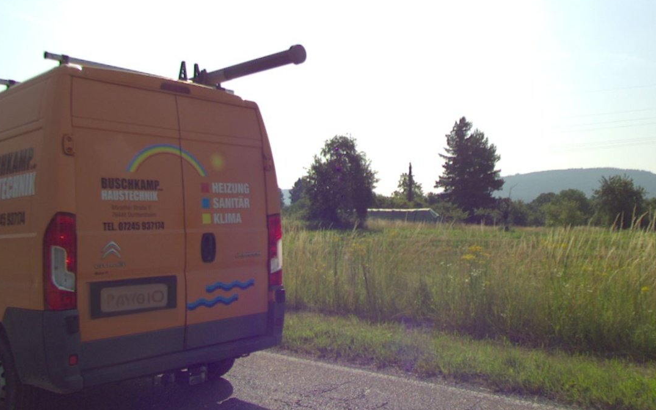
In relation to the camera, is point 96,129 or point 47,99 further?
point 47,99

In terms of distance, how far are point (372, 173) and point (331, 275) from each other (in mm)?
822

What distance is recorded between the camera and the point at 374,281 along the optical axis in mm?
4517

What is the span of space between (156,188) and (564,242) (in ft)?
18.9

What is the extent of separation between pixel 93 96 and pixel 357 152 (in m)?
1.86

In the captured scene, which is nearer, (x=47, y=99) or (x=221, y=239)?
(x=221, y=239)

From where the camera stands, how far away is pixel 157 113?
3.19 meters

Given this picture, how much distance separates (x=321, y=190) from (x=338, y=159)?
288 mm

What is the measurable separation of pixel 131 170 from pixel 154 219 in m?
0.31

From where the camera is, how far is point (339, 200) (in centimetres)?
427

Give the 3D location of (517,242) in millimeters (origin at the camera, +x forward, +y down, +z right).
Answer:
(8515, 506, 2651)

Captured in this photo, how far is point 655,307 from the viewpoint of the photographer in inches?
258

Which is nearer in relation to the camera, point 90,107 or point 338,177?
point 90,107

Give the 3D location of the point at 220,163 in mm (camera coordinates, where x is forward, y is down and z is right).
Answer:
(3452, -227, -610)

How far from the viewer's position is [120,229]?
3195mm

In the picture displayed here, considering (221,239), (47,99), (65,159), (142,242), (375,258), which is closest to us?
(142,242)

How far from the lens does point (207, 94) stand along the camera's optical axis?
11.3 feet

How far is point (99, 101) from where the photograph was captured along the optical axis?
347 centimetres

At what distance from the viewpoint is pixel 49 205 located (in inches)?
148

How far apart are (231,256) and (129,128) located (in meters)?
0.88

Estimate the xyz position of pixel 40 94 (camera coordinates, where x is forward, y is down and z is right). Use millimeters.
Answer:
(4073, -712, -1912)

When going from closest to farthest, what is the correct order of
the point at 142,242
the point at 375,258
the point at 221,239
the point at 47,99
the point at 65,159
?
1. the point at 142,242
2. the point at 221,239
3. the point at 65,159
4. the point at 47,99
5. the point at 375,258

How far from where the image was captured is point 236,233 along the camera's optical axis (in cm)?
351
